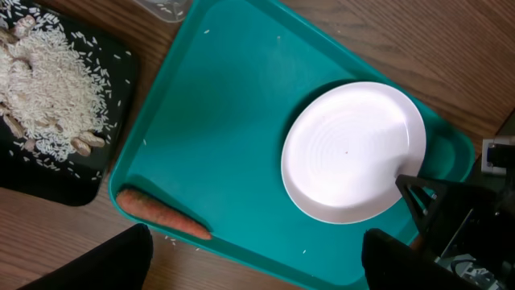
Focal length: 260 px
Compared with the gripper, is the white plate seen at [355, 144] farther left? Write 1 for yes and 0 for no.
0
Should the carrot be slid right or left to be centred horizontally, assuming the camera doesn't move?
Right
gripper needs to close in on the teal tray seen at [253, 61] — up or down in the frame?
Up
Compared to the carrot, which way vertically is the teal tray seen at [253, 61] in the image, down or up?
Up
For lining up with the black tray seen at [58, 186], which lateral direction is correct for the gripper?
Left
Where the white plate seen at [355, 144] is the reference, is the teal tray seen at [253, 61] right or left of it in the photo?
Left
